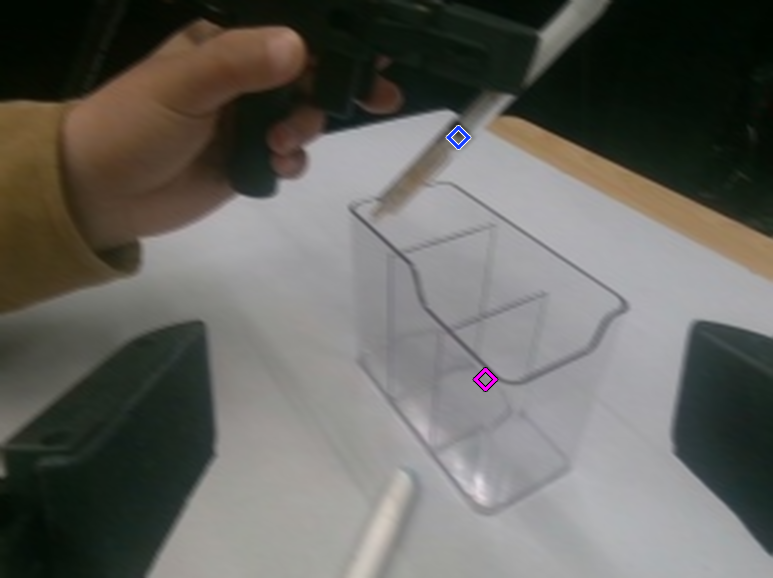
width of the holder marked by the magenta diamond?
0.13 m
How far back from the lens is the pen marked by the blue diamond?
0.25 m
